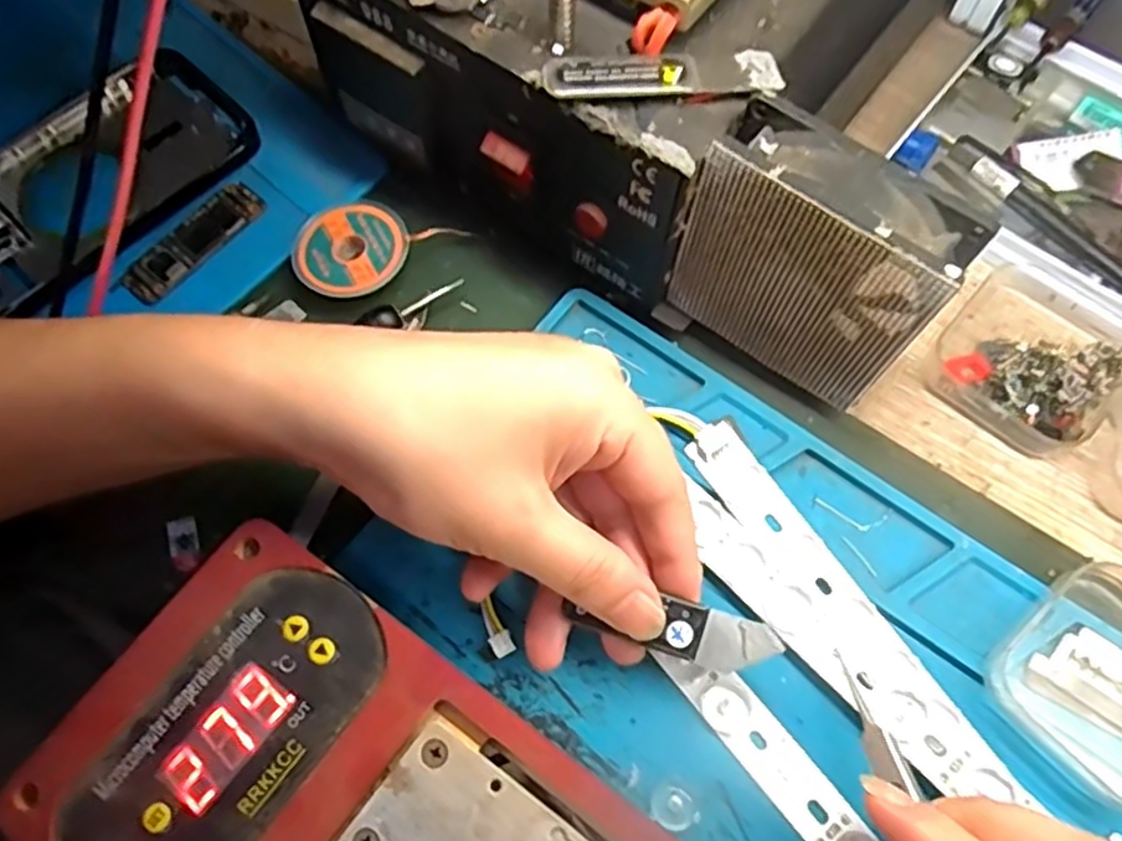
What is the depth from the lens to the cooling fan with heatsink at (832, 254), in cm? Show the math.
Opposite edges: (701, 160), (948, 303)
True span parallel to the image plane: about 9.5 cm
Span in the image = sqrt((948 - 701)^2 + (303 - 160)^2) = 285 px
Focal length: about 770 px
Distance from the camera = focal length * true span / span in the image = 770 * 9.5 / 285 = 25.7 cm
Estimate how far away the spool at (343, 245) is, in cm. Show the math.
Opposite edges: (292, 250), (408, 250)
True span parallel to the image plane: about 4.7 cm
Span in the image = 408 - 292 = 116 px
Distance from the camera = focal length * true span / span in the image = 770 * 4.7 / 116 = 31.2 cm
